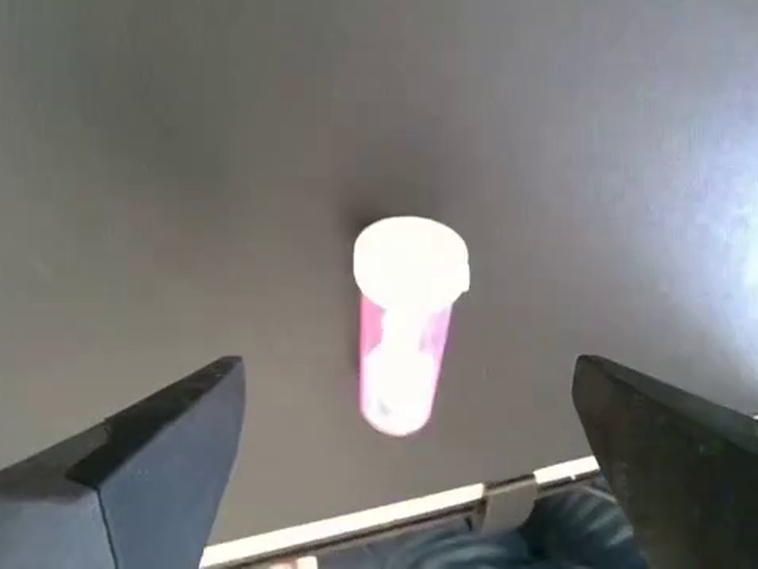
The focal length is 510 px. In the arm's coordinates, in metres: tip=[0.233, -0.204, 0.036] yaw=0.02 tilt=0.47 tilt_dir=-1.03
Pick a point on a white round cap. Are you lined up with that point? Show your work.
White round cap: at (412, 274)
Where the gripper would land: (380, 313)
Offset right in the picture: about 0.010 m
Offset up in the picture: about 0.006 m
Picture right, in the arm's axes = (cos(yaw), sin(yaw)) = (cos(0.02), sin(0.02)) = (1.000, 0.020)
Picture up, in the arm's axes = (-sin(yaw), cos(yaw)) = (-0.020, 1.000)
Move = offset right * picture right + offset up * picture up = 0.010 * (1.000, 0.020) + 0.006 * (-0.020, 1.000) = (0.010, 0.006) m
New position = tip + move = (0.233, -0.204) + (0.010, 0.006) = (0.243, -0.198) m
Length of the move = sqrt(0.010^2 + 0.006^2) = 0.012 m
Lined up (within 0.02 m)? 0.012 < 0.02, so yes
